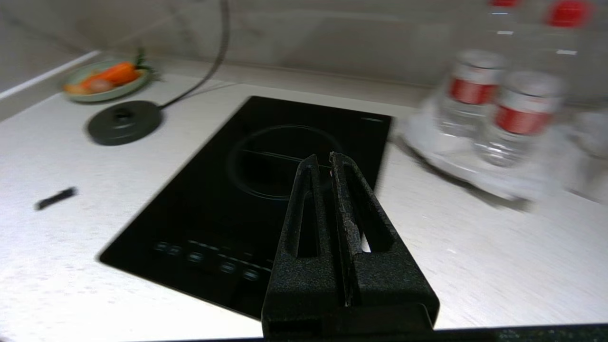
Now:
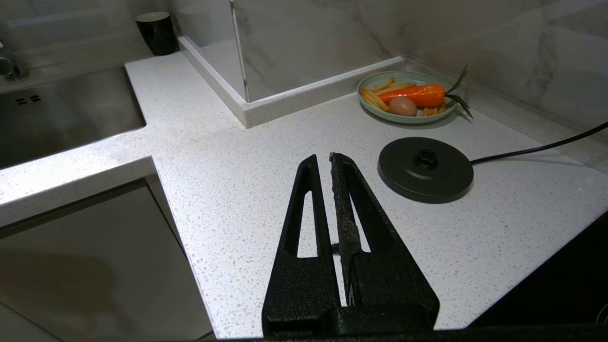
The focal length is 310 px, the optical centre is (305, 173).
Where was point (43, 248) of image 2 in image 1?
out of view
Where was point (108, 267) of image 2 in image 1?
hidden
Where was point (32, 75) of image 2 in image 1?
out of view
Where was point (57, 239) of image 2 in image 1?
out of view
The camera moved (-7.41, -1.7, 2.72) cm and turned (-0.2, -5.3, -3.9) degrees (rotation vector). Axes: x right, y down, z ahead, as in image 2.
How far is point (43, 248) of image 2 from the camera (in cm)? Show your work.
In image 1: out of view, so can't triangulate
Depth ≈ 52.8 cm
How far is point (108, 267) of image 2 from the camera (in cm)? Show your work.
In image 1: hidden, so can't triangulate
Depth ≈ 62.0 cm
